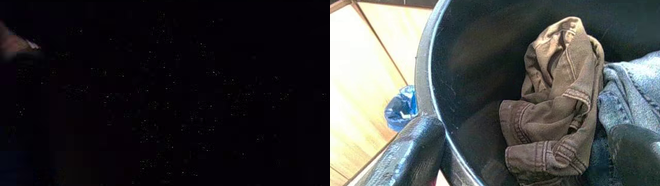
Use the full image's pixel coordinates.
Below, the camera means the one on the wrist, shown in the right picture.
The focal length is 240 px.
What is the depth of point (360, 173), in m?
1.03
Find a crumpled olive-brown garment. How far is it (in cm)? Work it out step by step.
Position in the image: (551, 109)
Endpoints: (501, 103), (596, 122)
Span in pixels = √((596 − 501)² + (122 − 103)²) = 97 px
Physical span ≈ 9.4 cm
Depth = focal length × physical span / span in pixels = 240 × 9.4 / 97 = 23.3 cm
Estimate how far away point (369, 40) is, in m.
0.95
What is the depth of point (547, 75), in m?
0.26
